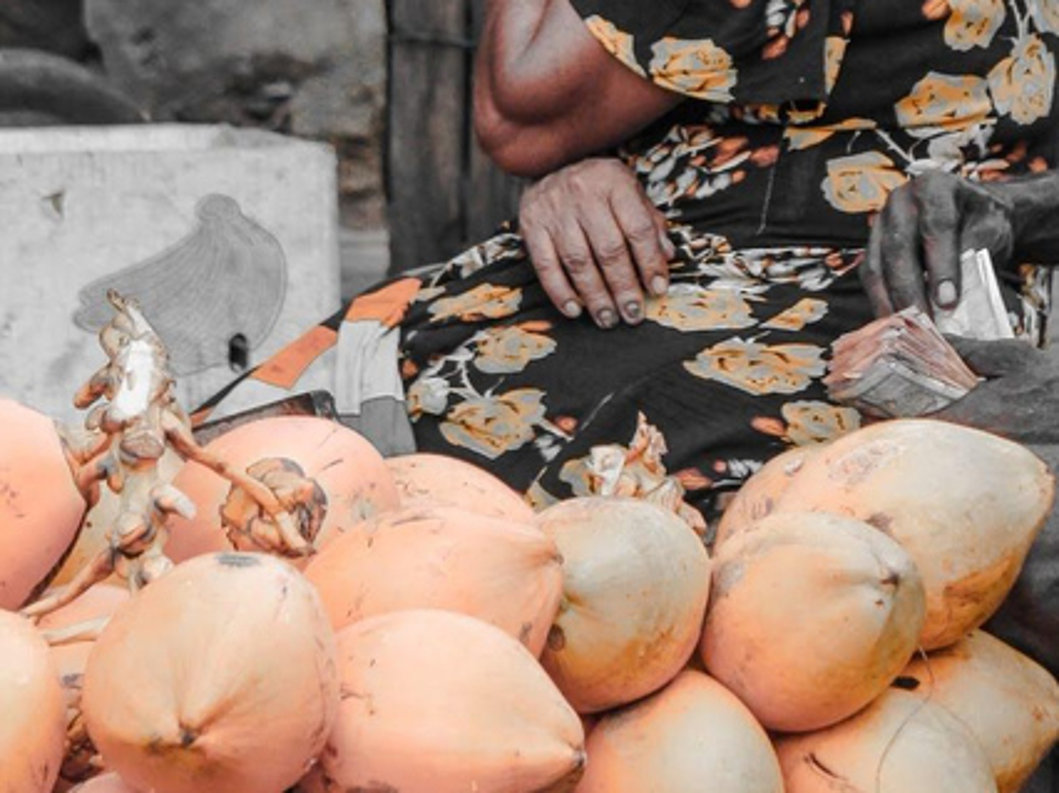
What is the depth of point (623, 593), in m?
4.389
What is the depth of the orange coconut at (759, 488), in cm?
458.1
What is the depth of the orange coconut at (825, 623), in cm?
442.5
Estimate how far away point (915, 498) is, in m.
4.543
